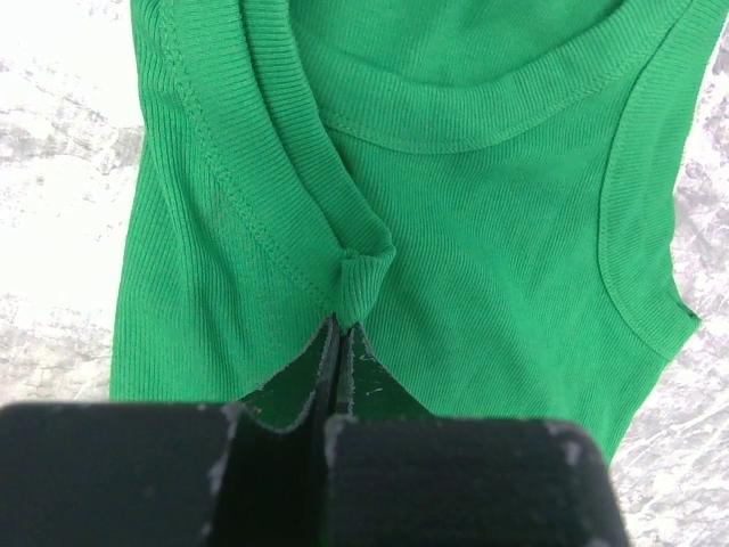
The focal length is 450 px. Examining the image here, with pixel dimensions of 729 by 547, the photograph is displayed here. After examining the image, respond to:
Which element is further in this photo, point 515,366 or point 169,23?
point 515,366

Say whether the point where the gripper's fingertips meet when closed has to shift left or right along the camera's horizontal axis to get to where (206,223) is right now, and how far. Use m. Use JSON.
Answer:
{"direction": "left", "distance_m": 0.047}

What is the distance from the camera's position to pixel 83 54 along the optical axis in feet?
0.435

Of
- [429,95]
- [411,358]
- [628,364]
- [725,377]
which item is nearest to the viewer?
[429,95]

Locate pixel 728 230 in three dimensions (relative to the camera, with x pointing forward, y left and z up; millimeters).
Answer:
(230, -191, 24)

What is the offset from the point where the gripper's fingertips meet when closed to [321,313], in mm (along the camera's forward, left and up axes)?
(18, 9, 4)

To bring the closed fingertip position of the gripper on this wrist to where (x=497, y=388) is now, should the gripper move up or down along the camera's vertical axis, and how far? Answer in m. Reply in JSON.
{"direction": "down", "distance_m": 0.034}

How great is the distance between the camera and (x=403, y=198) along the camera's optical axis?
16.9 cm

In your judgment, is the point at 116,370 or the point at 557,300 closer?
the point at 116,370

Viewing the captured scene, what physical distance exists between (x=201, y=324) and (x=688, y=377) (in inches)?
10.75

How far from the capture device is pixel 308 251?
15.8cm

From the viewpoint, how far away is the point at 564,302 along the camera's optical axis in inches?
8.19

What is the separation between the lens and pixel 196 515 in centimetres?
3.0

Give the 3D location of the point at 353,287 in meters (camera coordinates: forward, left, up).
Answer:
(0.155, 0.003, -0.004)

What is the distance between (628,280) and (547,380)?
0.061 m

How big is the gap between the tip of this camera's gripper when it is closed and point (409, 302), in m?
0.041

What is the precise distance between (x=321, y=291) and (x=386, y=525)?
136 millimetres

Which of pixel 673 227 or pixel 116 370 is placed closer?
pixel 116 370

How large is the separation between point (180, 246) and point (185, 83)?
5.1 centimetres

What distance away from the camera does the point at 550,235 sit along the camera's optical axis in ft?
0.636

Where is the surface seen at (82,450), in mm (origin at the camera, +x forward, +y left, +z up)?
(32, 20, -12)

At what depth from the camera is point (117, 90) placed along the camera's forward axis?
0.452ft

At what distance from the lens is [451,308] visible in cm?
18.5

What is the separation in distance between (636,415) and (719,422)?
74mm

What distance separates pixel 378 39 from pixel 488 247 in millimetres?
90

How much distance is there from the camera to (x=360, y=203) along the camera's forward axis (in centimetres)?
16.0

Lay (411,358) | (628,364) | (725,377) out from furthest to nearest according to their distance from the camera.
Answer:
(725,377)
(628,364)
(411,358)
